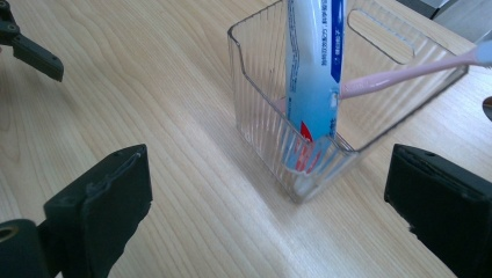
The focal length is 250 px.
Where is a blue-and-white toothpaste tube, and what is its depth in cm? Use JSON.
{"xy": [315, 15], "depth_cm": 15.2}
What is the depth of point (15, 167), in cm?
22.1
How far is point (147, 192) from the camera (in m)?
0.086
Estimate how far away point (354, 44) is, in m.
0.189
